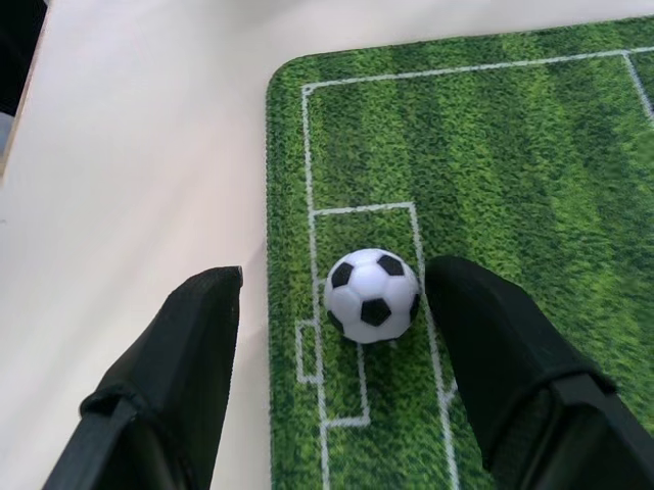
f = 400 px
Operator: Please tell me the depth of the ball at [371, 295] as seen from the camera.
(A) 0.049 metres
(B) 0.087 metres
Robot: (B)
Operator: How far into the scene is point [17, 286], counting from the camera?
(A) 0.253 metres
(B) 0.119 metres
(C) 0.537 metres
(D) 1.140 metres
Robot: (B)
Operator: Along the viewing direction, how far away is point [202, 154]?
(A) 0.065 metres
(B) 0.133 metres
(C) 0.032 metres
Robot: (B)
